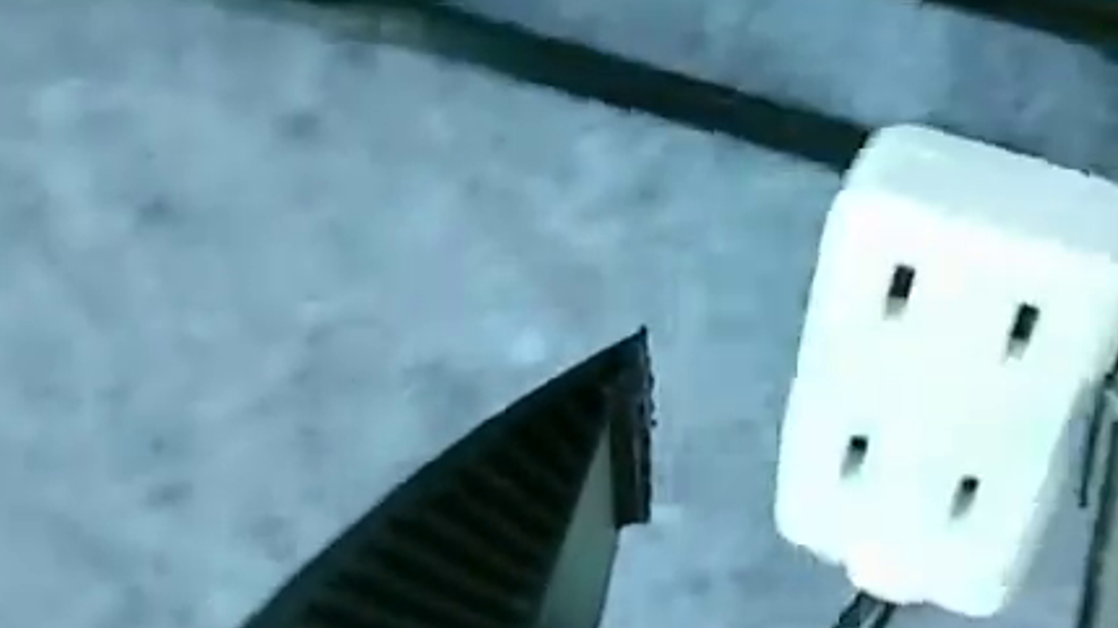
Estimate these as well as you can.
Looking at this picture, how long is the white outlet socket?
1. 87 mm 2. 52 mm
2.
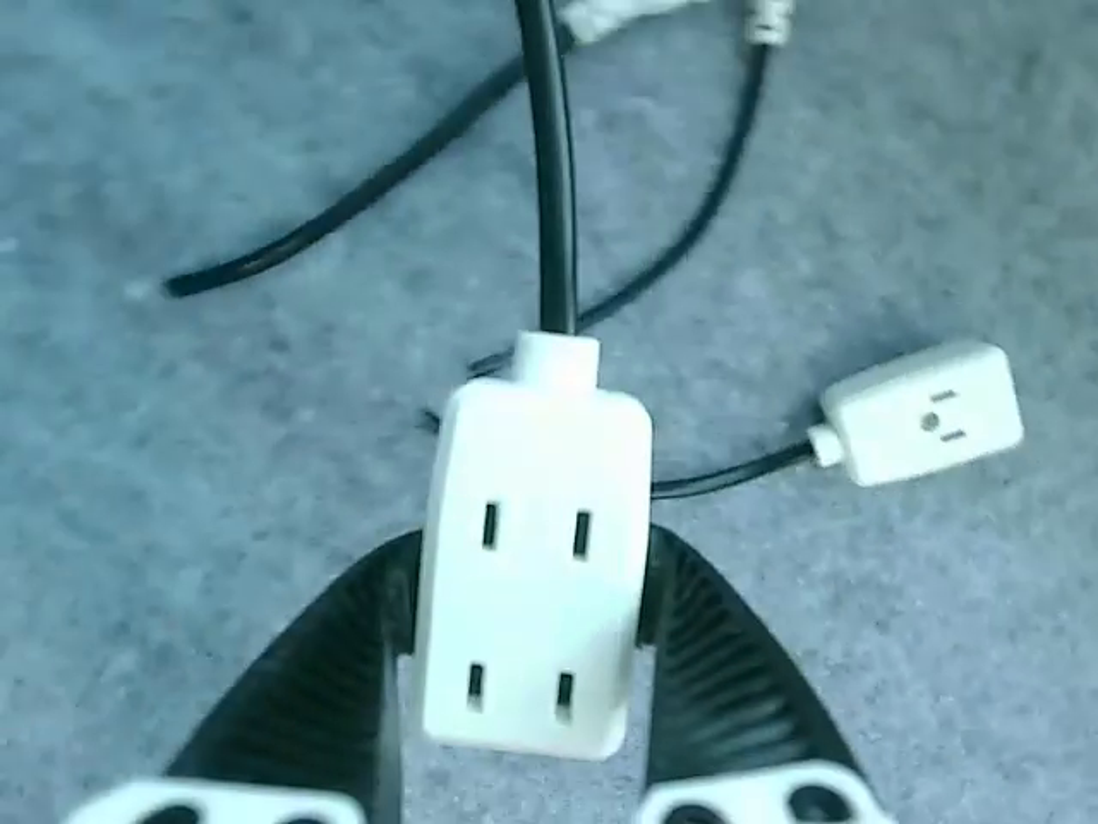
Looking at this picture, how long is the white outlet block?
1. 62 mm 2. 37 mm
1.
